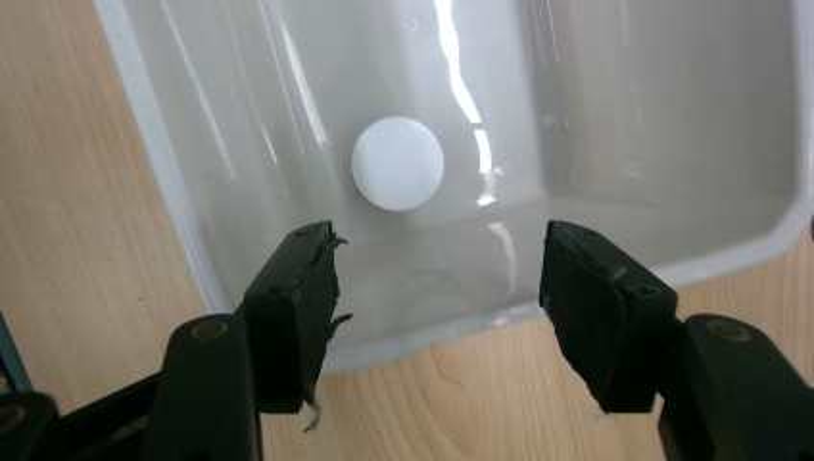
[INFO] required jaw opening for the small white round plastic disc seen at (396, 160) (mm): 39
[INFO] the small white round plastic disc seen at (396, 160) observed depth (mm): 182
